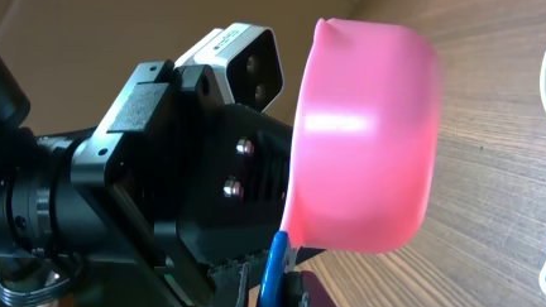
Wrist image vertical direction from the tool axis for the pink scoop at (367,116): up
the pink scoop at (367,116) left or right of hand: right
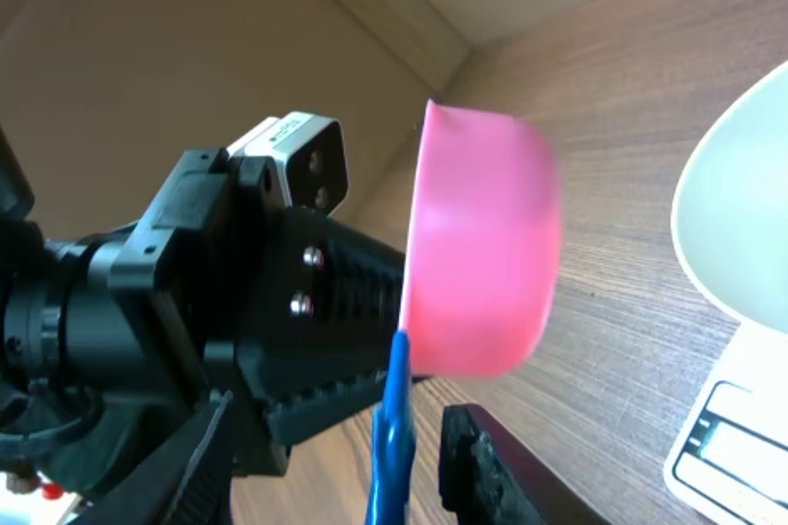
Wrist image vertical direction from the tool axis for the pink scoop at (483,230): up
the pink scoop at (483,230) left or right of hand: right
